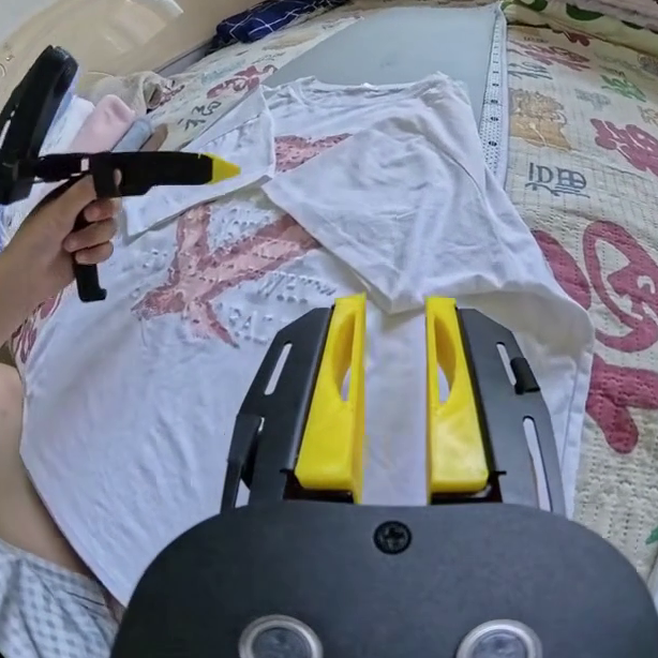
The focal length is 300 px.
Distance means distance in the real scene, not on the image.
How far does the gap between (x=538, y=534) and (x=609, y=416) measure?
13.7cm

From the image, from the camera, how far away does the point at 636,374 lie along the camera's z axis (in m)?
0.114

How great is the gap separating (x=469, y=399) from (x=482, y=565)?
0.044 m

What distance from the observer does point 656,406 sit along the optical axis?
0.102 metres

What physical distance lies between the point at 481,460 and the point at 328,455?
36 mm

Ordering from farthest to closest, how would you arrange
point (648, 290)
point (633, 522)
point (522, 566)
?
point (648, 290) → point (633, 522) → point (522, 566)

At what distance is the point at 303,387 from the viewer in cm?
8.6

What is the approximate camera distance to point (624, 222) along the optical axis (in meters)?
0.150

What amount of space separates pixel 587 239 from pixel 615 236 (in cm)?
2.9

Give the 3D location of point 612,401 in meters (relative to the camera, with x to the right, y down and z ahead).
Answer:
(0.152, 0.045, 0.115)

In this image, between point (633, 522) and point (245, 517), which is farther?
point (633, 522)

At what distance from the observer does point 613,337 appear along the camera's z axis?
0.128m

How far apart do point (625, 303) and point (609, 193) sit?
0.115 metres

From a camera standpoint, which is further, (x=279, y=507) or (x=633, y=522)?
(x=633, y=522)

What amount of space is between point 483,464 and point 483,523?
0.018m

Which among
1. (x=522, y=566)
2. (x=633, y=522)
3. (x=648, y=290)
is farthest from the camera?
(x=648, y=290)

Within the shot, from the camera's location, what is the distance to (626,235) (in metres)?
0.146

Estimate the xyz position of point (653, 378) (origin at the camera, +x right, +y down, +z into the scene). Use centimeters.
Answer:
(18.7, 3.5, 10.8)

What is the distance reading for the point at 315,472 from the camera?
67 mm

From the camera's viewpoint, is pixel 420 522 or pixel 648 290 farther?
pixel 648 290

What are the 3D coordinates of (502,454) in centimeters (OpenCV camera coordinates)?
(3.8, 3.0, 5.9)

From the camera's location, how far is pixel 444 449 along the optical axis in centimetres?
6.4

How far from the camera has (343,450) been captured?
69mm
